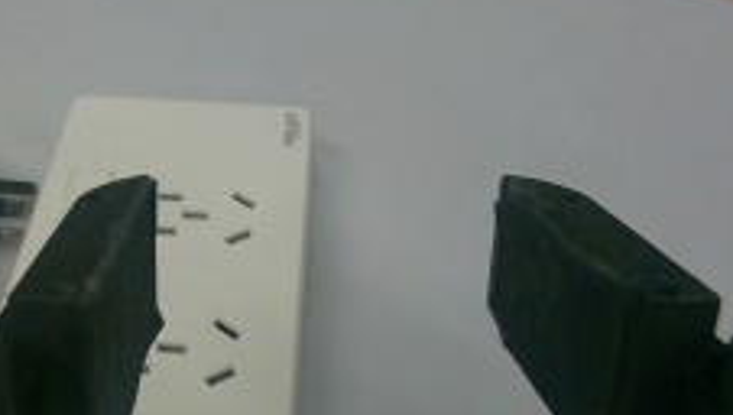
Given 100 mm, is the strip at 225,270 nearer the camera than that? No
Can you see whether the point at 478,257 or the point at 251,374 is farther from the camera? Reply in plain English. Of the point at 478,257 and the point at 251,374, the one farther from the camera is the point at 478,257.
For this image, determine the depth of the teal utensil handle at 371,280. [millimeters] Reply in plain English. I can't tell, because I don't see any teal utensil handle.
